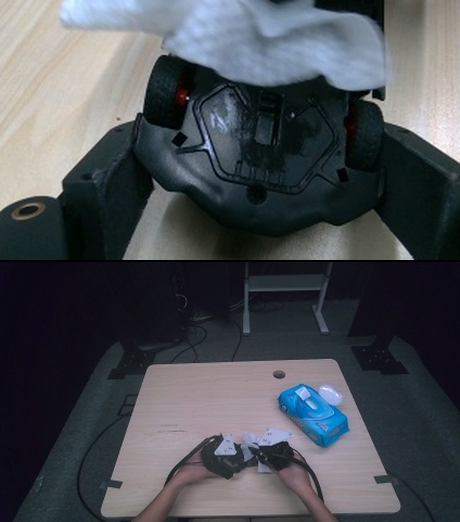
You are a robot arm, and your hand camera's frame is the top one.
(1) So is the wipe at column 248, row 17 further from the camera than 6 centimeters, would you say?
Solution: Yes.
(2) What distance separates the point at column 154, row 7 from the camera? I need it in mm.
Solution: That's 73 millimeters.
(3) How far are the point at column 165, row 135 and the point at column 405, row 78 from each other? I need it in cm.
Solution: My estimate is 9.4 centimeters.
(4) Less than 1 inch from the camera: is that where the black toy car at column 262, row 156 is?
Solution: No.
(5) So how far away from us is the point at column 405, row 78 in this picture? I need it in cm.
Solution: That's 12.1 centimeters.
